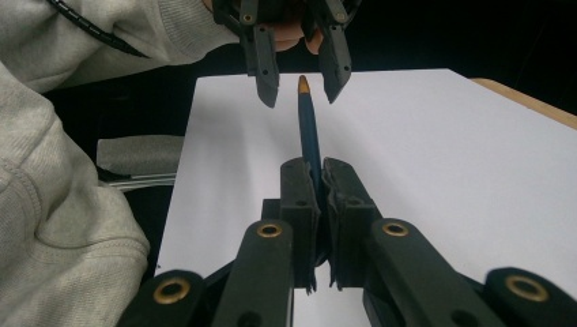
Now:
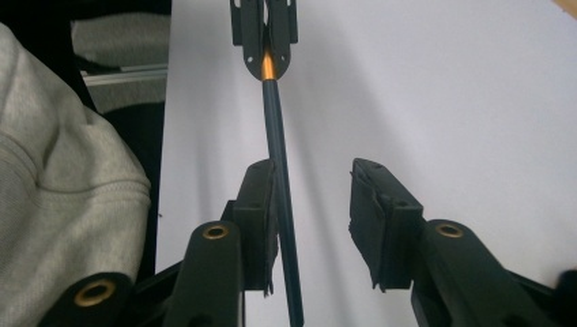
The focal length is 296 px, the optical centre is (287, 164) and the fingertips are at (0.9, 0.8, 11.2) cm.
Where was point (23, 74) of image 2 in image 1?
[54, 134]
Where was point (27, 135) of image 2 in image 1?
[43, 178]
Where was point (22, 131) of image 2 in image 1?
[40, 174]
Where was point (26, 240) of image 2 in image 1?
[5, 289]
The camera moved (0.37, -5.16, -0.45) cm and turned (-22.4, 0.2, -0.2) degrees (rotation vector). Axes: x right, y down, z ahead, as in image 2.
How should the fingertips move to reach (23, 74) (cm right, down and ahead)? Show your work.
Same point in image 1: (54, 134)
Lens distortion: small
With the camera's turn undone = (54, 134) rotated by (22.4, -0.2, 0.2) degrees = (22, 4)
Parallax in y = 4 - 74 = -70 px
Pixels from centre = 4 - 164 = -160 px
Depth = (focal length * move down - pixels from centre * move ahead) / parallax = (296 * (-5.16) - (-160) * (-0.45)) / (-70) = (-1527.36 - 72) / (-70) = -1599.36 / (-70) = 22.8 cm
Right of the camera ≈ -20.5 cm
Down from the camera ≈ -7.1 cm
From the fingertips = (right, down, depth) - fingertips = (-20.5, -7.1, 22.8) - (0.9, 0.8, 11.2) = (-21.4, -7.9, 11.6) cm
Would the fingertips close on that exact spot? no
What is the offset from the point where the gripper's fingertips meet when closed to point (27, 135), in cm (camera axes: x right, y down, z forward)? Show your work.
Same point in image 1: (43, 178)
Lens distortion: small
With the camera's turn undone = (43, 178) rotated by (22.4, -0.2, 0.2) degrees = (26, 57)
Parallax in y = 57 - 135 = -78 px
Pixels from centre = 57 - 164 = -107 px
Depth = (focal length * move down - pixels from centre * move ahead) / parallax = (296 * (-5.16) - (-107) * (-0.45)) / (-78) = (-1527.36 - 48.15) / (-78) = -1575.51 / (-78) = 20.2 cm
Right of the camera ≈ -17.9 cm
Down from the camera ≈ -2.0 cm
From the fingertips = (right, down, depth) - fingertips = (-17.9, -2.0, 20.2) - (0.9, 0.8, 11.2) = (-18.8, -2.8, 9.0) cm
Would the fingertips close on that exact spot? no
